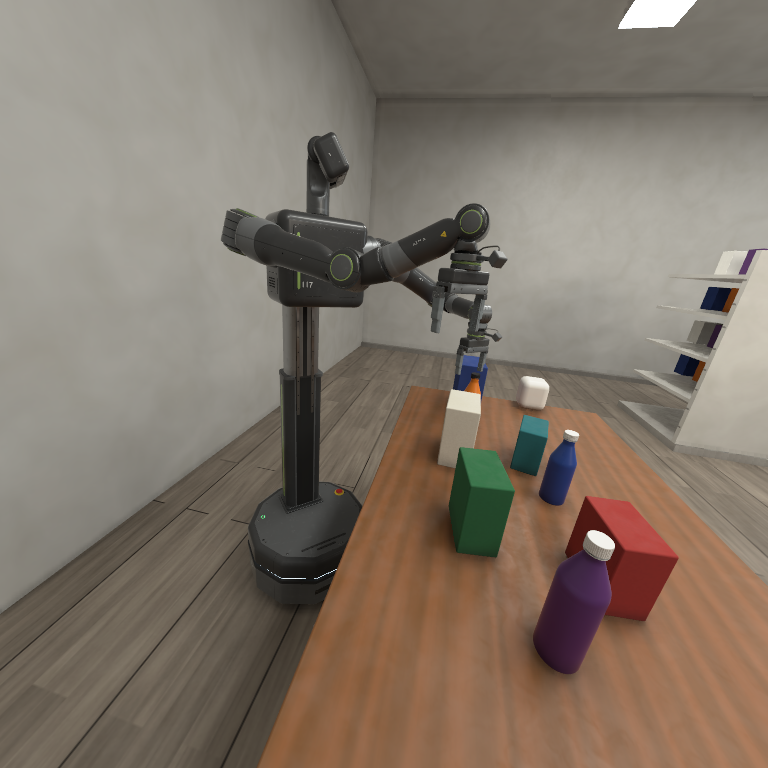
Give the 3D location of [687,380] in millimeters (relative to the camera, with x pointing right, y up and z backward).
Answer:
(3271, 38, -3437)

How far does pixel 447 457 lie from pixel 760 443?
11.565ft

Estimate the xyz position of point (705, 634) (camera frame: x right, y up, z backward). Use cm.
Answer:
(58.1, -45.2, -57.6)

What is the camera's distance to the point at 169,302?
5.680 ft

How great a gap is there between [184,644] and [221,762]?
39.5 cm

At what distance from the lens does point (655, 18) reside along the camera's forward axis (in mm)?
2721

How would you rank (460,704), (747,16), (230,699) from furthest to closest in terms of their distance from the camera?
(747,16) → (230,699) → (460,704)

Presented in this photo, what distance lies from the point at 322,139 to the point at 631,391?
5.213 meters

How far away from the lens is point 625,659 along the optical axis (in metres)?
0.526

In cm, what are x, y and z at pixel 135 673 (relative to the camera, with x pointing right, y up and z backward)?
(-83.9, -97.7, -107.6)

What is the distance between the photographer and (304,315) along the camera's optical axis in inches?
47.38

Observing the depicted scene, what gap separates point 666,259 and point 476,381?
511.8cm

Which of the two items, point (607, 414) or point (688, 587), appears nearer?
point (688, 587)

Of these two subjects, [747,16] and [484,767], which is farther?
[747,16]

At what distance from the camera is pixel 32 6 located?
105.3 cm

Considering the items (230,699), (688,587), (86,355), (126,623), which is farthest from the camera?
(86,355)

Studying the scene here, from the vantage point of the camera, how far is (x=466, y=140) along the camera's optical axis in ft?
14.730

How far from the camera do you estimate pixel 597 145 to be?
420.8 centimetres

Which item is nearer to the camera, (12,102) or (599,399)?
(12,102)

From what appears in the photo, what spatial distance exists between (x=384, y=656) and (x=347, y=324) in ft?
14.916

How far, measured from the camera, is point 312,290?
3.225 feet

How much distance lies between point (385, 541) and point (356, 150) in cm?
478.6

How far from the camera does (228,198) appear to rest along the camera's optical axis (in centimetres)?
204.2
